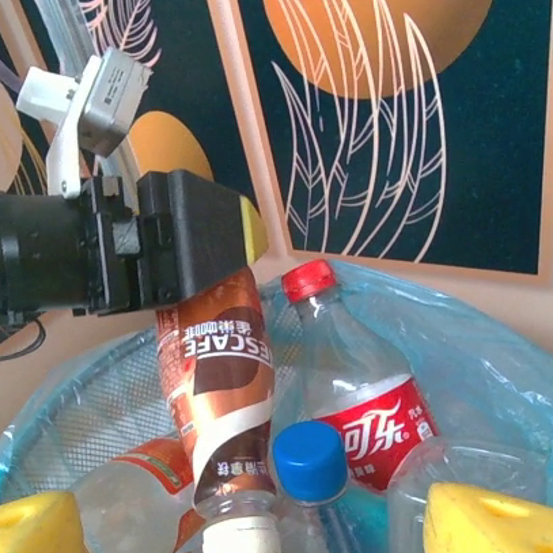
Question: Keeping the brown-labelled bottle near (224,379) visible while masking the blue cap near (310,462), from which side of the image should a card slide in: right or left?
A) right
B) left
Answer: A

Question: If the brown-labelled bottle near (224,379) slid into the blue cap near (310,462), which way would the blue cap near (310,462) get knocked from the camera's view, left or right?
A) right
B) left
Answer: A

Question: If the robot turns its camera a little to the right, does the red-labelled cola bottle near (372,409) move toward the middle of the view?
A) yes
B) no
Answer: A

